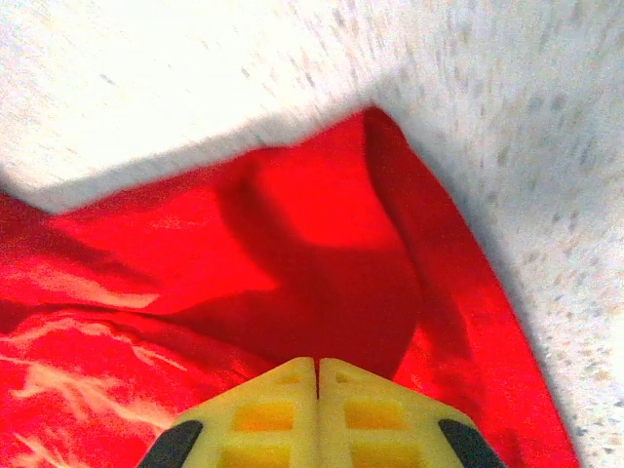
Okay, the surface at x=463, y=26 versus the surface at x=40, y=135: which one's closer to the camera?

surface at x=463, y=26

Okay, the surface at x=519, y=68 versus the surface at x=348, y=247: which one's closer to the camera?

surface at x=519, y=68

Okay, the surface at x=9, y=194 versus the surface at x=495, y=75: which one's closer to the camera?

surface at x=495, y=75

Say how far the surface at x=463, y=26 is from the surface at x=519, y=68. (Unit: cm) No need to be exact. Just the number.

2

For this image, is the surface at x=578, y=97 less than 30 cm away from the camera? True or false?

True

